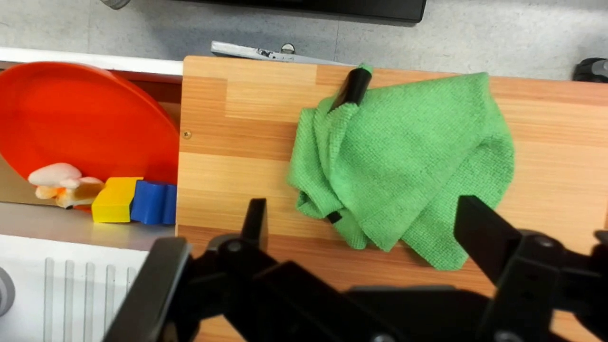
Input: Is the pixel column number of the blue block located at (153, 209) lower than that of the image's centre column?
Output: yes
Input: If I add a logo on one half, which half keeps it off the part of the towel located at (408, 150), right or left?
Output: left
